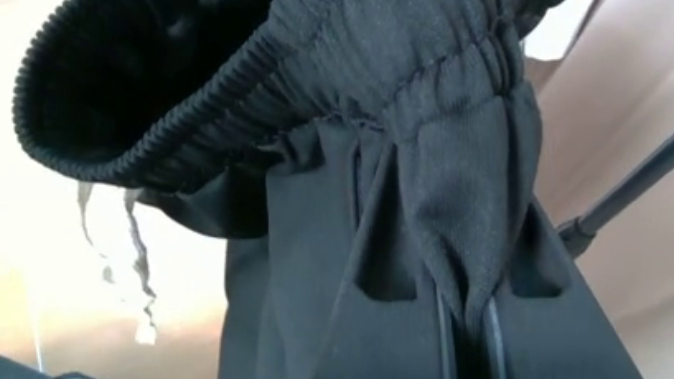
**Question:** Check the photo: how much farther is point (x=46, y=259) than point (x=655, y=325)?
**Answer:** 0.501m

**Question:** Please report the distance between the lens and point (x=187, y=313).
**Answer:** 1.220m

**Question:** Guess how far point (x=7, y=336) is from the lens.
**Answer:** 1.134m

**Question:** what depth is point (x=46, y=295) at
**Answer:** 1.183m

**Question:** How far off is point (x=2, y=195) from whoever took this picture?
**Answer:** 1.261m

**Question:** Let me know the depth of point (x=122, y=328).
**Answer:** 1.179m

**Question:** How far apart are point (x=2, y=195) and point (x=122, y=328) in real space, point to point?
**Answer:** 0.413m

